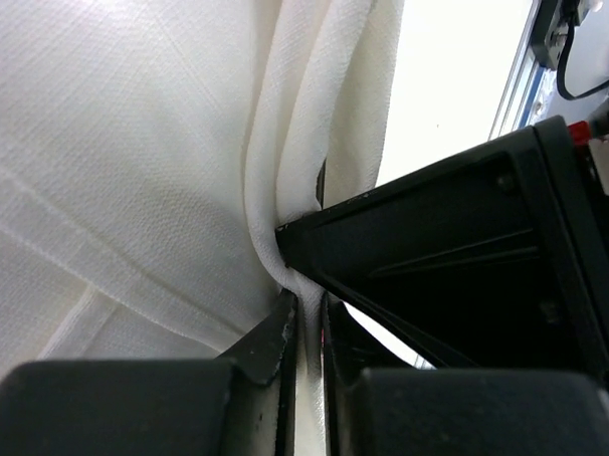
How much left-right adjustment before the fingers are lined up with the napkin at (137, 201)?
Answer: Left by 4.0 cm
